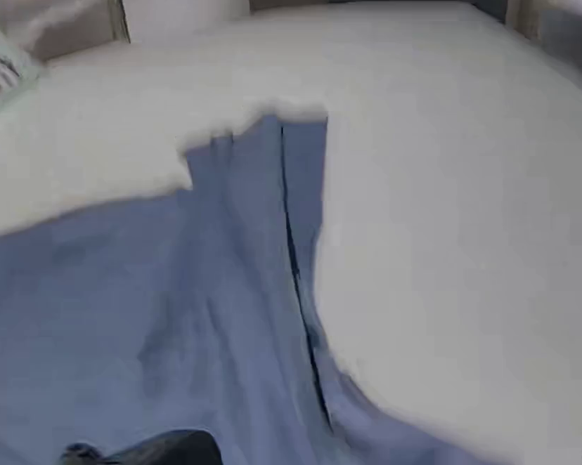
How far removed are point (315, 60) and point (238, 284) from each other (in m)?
0.57

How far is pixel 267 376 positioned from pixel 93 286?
190mm

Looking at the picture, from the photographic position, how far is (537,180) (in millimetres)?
344

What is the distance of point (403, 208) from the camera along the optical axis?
0.34m

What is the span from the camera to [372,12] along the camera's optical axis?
1166mm

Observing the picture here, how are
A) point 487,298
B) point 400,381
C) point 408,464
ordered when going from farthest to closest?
point 487,298
point 400,381
point 408,464

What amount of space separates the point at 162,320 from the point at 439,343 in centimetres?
19.3

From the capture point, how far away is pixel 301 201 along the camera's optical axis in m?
0.36

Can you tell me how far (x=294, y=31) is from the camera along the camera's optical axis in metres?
0.98

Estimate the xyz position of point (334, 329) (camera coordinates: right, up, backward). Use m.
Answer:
(0.026, -0.062, -0.252)

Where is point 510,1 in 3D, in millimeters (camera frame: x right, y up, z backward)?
(1493, 1765, -2326)

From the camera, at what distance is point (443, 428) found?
18.7cm

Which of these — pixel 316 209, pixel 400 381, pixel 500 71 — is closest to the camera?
pixel 400 381

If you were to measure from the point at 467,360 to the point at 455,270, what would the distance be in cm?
7.8

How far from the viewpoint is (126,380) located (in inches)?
9.71

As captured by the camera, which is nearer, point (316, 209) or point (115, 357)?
point (115, 357)

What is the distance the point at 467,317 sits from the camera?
0.783 ft

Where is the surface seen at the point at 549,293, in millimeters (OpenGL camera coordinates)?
(181, -44, -239)

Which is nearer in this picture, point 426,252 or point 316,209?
point 426,252

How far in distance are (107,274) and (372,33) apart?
83.5 centimetres

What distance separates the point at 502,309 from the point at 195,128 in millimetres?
452

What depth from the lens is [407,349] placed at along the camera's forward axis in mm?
230

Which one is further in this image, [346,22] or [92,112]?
[346,22]
